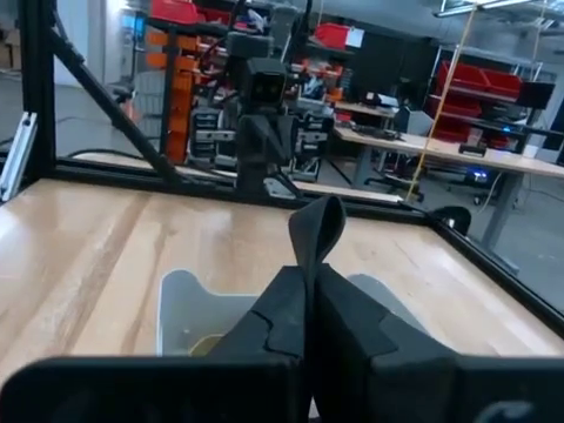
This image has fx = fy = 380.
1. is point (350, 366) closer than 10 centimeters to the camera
yes
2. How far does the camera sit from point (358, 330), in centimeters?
6.6 centimeters.
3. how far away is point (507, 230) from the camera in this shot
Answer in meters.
Close to 3.501 meters.
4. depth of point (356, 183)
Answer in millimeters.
2791 millimeters from the camera.
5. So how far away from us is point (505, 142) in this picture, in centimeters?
I'd estimate 380.3 centimeters.
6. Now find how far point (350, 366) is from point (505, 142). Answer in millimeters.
Around 4383 millimeters, point to point.
